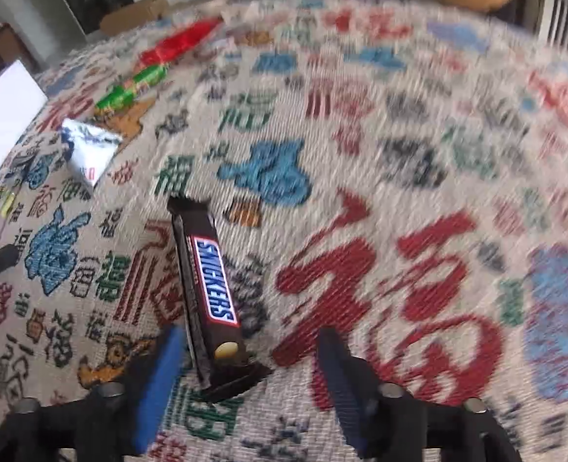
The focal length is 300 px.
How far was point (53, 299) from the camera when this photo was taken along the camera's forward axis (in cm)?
16.0

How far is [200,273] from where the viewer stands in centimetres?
13.3

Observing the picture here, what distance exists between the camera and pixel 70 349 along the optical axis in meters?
0.140

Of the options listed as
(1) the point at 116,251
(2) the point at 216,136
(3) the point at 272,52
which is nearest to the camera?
(1) the point at 116,251

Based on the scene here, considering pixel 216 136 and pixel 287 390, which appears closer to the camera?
pixel 287 390

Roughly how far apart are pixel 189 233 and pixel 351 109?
0.151m

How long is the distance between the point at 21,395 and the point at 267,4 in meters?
0.564

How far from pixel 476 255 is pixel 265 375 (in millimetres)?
127

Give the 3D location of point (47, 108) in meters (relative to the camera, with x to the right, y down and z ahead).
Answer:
(-0.364, -0.207, 0.342)

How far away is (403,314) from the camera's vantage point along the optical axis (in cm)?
13.3

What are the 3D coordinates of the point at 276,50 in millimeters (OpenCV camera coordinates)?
(-2, -191, 281)

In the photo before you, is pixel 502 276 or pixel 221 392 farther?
pixel 502 276

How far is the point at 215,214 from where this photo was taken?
0.174 meters

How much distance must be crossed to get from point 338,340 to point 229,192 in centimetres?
11.5

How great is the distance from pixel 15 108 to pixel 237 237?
1.441ft

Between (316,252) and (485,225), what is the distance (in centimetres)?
10.5

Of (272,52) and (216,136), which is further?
(272,52)

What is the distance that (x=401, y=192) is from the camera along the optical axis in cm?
16.9

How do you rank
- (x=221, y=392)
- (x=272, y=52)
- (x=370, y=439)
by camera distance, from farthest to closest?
1. (x=272, y=52)
2. (x=221, y=392)
3. (x=370, y=439)

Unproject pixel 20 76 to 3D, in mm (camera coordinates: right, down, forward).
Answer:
(-390, -255, 285)

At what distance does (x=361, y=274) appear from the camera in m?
0.147

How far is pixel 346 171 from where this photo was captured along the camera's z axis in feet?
0.596

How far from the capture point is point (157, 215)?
183 millimetres
